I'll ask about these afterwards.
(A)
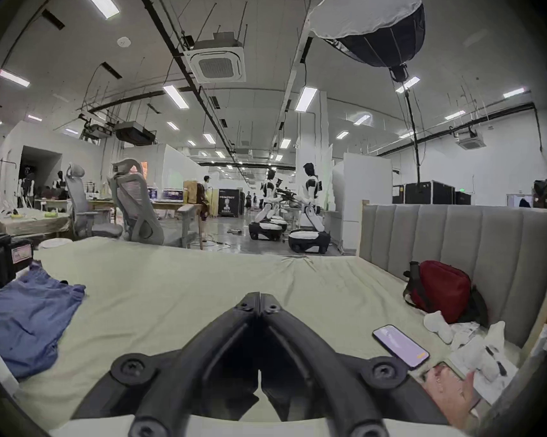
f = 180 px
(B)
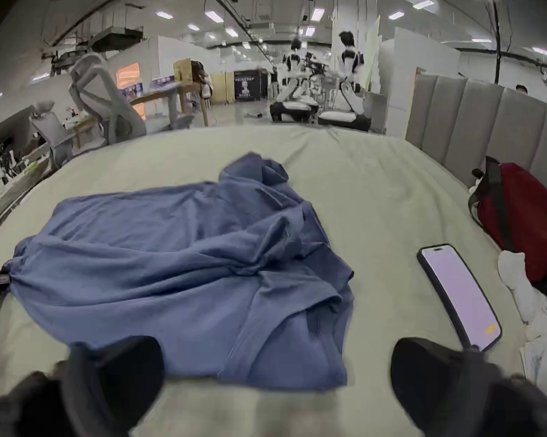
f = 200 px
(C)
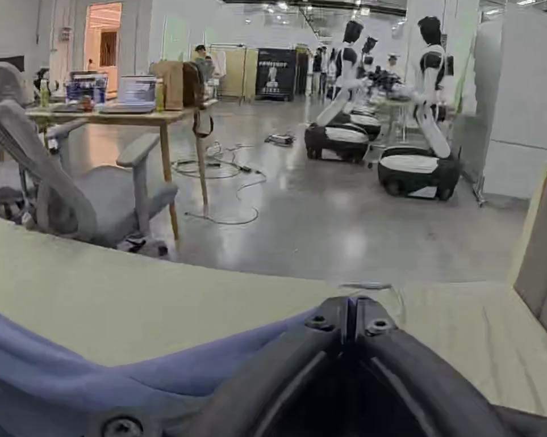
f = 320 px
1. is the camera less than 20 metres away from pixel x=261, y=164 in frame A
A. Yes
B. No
A.
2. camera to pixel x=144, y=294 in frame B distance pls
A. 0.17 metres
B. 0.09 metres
A.
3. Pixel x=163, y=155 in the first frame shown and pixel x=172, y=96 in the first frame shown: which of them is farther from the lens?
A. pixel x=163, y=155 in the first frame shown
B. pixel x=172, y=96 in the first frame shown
A.
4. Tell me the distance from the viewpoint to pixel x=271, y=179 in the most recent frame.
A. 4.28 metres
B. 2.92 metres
B.
